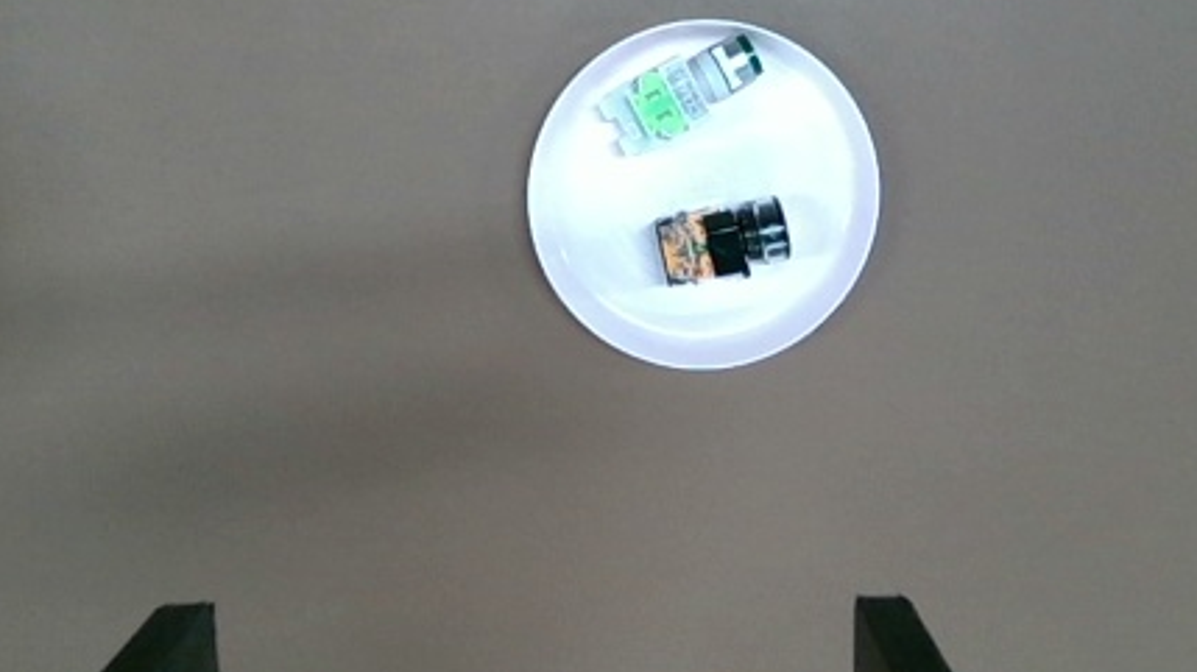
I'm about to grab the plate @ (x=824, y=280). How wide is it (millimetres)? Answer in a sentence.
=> The plate @ (x=824, y=280) has a width of 187mm.
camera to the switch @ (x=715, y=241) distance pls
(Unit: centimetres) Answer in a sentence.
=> Relative to the camera, the switch @ (x=715, y=241) sits at a depth of 55.7cm.
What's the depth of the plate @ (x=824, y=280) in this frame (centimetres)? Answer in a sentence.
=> The range from the camera to the plate @ (x=824, y=280) is 58.2cm.
